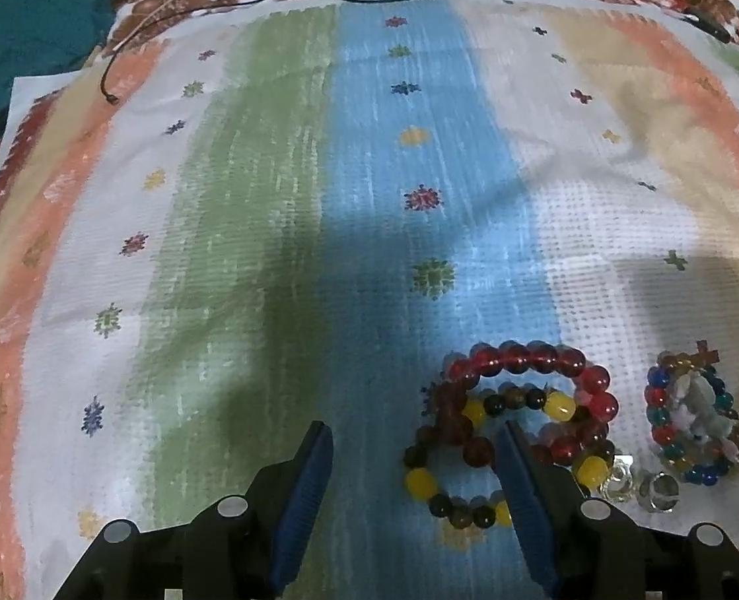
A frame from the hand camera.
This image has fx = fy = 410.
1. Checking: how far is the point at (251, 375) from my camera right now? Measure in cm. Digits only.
17.8
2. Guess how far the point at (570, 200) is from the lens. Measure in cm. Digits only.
20.0
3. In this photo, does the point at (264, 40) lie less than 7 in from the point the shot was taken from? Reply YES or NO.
NO
